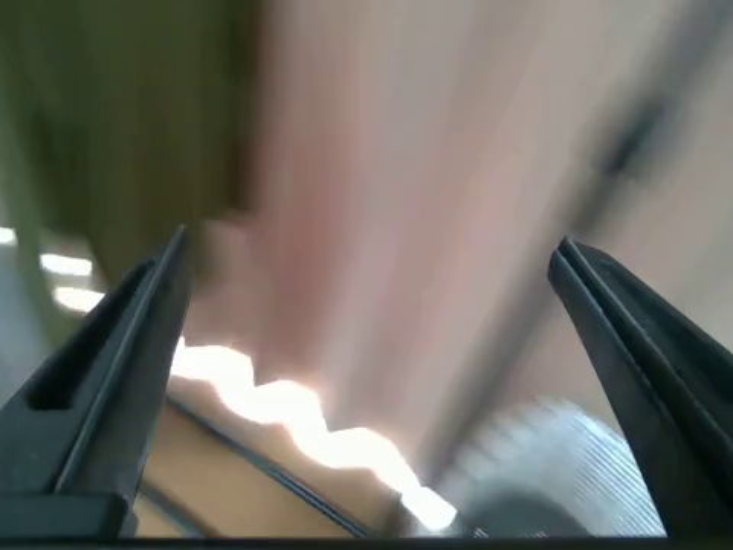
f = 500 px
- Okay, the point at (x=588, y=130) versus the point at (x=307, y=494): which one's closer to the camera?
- the point at (x=588, y=130)
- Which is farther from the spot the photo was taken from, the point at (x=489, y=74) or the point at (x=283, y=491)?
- the point at (x=283, y=491)
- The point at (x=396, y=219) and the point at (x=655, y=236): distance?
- roughly 0.286 m
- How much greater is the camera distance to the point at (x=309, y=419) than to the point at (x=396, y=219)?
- roughly 0.300 m
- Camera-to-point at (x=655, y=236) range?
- roughly 0.521 m
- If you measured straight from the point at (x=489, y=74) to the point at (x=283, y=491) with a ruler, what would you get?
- roughly 0.709 m
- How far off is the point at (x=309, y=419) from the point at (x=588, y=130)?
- roughly 0.691 m
